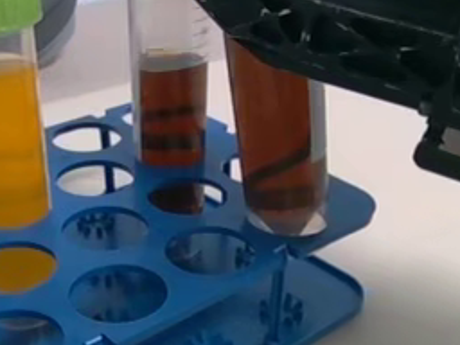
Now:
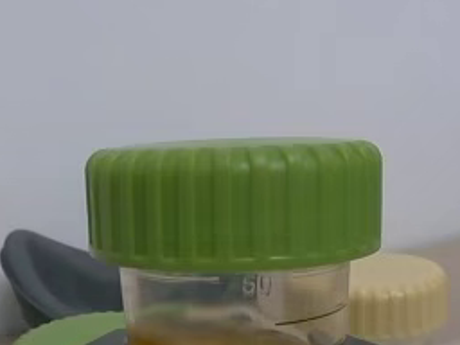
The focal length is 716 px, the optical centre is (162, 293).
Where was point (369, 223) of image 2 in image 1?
moved
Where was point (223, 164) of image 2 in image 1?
moved
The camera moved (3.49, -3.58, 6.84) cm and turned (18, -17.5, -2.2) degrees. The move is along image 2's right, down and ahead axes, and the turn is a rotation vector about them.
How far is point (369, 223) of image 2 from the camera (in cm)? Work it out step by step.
In image 1: it moved, so can't triangulate
Depth by eye ≈ 7.5 cm
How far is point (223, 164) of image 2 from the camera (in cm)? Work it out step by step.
In image 1: it moved, so can't triangulate
Depth by eye ≈ 6.9 cm
